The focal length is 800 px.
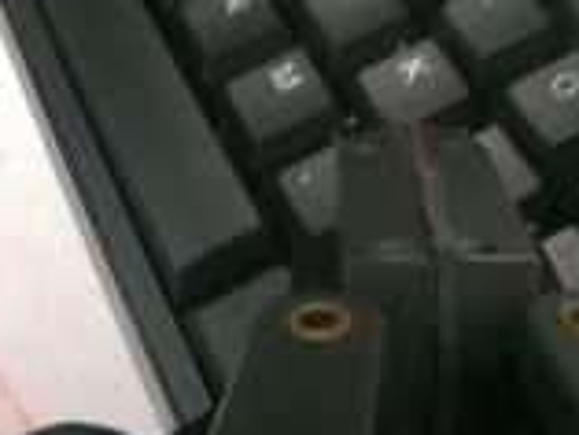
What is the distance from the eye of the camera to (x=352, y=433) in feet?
0.192

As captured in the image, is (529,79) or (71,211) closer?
(529,79)

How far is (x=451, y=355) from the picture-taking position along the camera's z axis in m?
0.077

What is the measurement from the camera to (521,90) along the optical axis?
12.1cm

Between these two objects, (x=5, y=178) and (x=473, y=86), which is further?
(x=5, y=178)

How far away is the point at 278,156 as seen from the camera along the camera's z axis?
0.411 feet

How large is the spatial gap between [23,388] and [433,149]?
3.12 inches

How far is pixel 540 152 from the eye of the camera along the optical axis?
0.119 m

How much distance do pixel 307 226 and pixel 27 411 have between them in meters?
0.055

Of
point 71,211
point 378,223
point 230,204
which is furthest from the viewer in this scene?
point 71,211

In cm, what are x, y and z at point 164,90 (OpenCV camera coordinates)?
(-2.0, -2.1, 13.2)

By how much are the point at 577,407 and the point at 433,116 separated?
0.227ft

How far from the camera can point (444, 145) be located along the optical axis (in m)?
0.094

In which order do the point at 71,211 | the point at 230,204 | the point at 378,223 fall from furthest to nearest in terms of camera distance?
the point at 71,211 → the point at 230,204 → the point at 378,223

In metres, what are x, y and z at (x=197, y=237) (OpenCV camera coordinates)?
(-0.013, 0.003, 0.120)

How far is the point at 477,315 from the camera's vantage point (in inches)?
2.97

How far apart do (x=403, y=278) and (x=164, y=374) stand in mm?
52

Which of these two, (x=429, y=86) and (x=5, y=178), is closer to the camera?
(x=429, y=86)

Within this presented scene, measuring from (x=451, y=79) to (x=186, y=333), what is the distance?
2.20 inches

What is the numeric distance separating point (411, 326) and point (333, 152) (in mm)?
49

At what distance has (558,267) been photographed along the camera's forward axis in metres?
0.110

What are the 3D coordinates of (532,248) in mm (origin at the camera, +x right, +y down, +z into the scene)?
(23, 3, 75)

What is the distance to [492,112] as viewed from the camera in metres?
0.125
